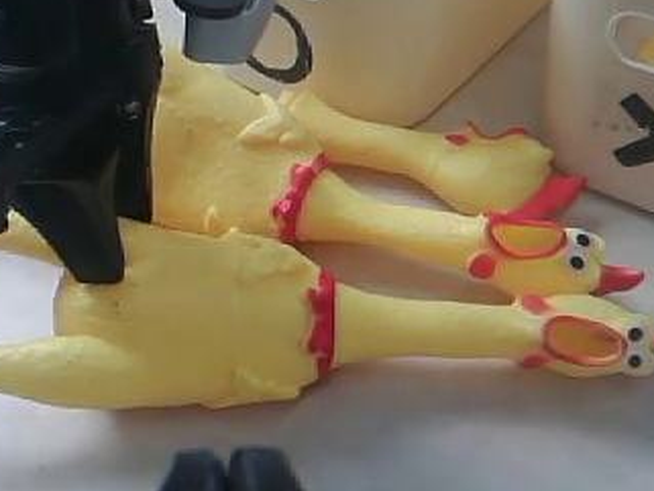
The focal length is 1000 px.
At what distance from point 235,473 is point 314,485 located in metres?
0.335

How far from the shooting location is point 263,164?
0.501 meters

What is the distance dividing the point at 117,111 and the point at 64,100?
0.033 meters

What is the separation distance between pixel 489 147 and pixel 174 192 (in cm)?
16.6

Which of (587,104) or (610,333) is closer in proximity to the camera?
(610,333)

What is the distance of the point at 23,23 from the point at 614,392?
0.989ft

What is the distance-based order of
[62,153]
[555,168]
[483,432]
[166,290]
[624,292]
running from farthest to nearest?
[555,168] > [624,292] > [483,432] > [166,290] > [62,153]

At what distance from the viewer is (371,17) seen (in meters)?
0.522

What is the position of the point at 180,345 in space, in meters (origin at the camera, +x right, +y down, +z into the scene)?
(-0.062, 0.043, 0.423)

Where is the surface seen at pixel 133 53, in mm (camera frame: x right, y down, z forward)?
(-72, -72, 370)

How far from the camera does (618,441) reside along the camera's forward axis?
0.448m

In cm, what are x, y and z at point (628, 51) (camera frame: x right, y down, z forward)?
(14.8, -9.6, 52.0)

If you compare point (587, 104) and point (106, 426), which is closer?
point (106, 426)

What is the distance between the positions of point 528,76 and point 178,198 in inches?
9.54

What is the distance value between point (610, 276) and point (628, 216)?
0.252ft

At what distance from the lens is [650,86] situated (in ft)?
1.579

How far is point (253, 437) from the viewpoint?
1.483 feet

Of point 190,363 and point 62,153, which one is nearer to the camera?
point 62,153

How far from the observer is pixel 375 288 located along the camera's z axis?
51.1cm

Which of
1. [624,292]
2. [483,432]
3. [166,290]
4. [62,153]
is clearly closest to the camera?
[62,153]

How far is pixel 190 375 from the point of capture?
428 millimetres

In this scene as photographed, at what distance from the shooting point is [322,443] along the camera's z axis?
45.0 cm

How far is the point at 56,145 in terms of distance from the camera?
1.144ft
